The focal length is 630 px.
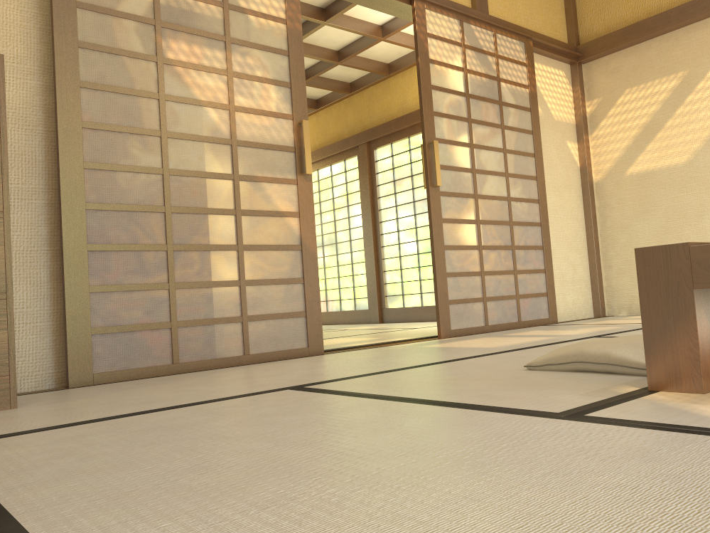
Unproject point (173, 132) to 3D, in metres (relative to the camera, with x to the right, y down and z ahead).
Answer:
(-0.87, -0.64, 3.02)

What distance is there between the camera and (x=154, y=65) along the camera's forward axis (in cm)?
299

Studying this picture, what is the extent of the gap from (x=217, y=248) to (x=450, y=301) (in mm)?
1694

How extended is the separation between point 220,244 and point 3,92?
1227 millimetres

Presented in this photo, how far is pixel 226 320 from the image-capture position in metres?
3.11

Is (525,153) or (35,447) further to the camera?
(525,153)

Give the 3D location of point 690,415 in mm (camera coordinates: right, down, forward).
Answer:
(654, 290, 1229)

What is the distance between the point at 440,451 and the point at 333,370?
4.88ft

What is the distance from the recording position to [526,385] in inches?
69.7

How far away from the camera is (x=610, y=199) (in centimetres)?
539

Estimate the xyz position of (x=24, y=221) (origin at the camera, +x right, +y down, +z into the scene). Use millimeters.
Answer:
(-1400, -190, 2669)

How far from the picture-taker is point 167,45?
305cm

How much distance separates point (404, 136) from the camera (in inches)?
287

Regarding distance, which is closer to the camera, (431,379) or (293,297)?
(431,379)

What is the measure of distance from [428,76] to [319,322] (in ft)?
6.13

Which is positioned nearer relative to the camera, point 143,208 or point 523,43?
point 143,208

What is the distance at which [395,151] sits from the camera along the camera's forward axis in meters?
7.44

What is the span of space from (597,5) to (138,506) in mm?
5739

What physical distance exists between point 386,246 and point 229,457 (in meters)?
6.49

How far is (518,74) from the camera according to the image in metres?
4.87

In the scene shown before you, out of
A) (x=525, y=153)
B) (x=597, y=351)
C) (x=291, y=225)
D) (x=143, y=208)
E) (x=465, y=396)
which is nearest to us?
(x=465, y=396)

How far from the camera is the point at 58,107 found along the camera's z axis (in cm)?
269

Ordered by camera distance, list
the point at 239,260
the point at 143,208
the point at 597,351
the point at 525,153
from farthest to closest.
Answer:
the point at 525,153
the point at 239,260
the point at 143,208
the point at 597,351
